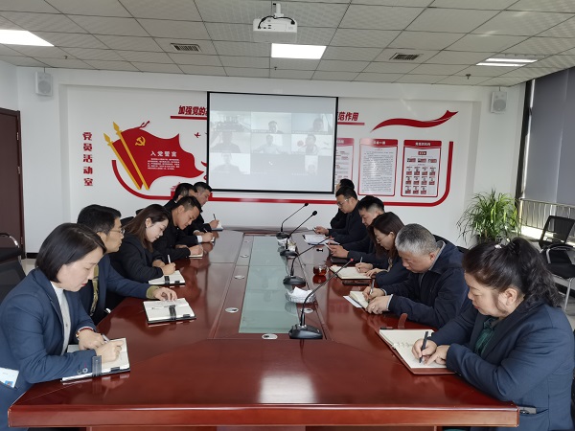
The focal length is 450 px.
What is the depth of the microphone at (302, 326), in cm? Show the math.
Edge pixels: (349, 260), (317, 339)
Real span parallel to the image plane ≈ 36.2 cm
Span in pixels = √((349 − 317)² + (339 − 260)²) = 85 px
Distance = focal length × real span / span in pixels = 450 × 36.2 / 85 = 191.6 cm
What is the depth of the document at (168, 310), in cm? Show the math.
Edge pixels: (145, 313), (191, 308)
Real span parallel to the image plane ≈ 21.8 cm
Span in pixels = √((191 − 145)² + (313 − 308)²) = 46 px
Distance = focal length × real span / span in pixels = 450 × 21.8 / 46 = 213.3 cm
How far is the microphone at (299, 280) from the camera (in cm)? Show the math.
Edge pixels: (323, 240), (284, 284)
Real span parallel to the image plane ≈ 35.3 cm
Span in pixels = √((323 − 284)² + (284 − 240)²) = 59 px
Distance = focal length × real span / span in pixels = 450 × 35.3 / 59 = 269.2 cm
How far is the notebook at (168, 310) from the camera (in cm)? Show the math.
Edge pixels: (145, 313), (191, 308)
Real span parallel to the image plane ≈ 21.8 cm
Span in pixels = √((191 − 145)² + (313 − 308)²) = 46 px
Distance = focal length × real span / span in pixels = 450 × 21.8 / 46 = 213.3 cm
